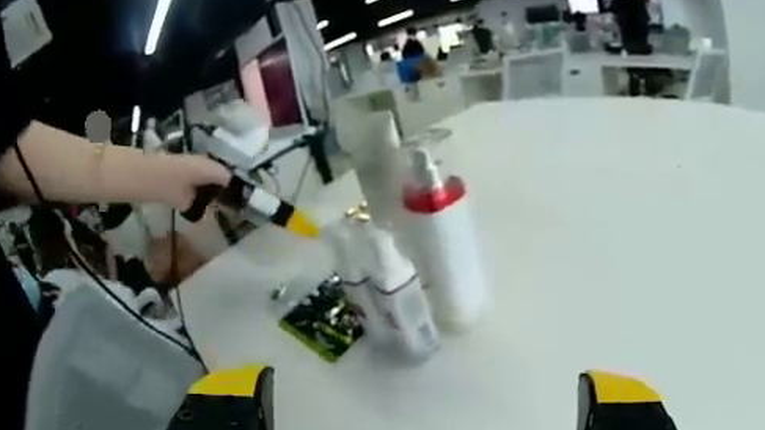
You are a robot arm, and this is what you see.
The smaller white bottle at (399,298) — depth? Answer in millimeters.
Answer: Roughly 218 millimeters.
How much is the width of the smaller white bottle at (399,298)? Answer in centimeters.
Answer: roughly 3.4 centimeters
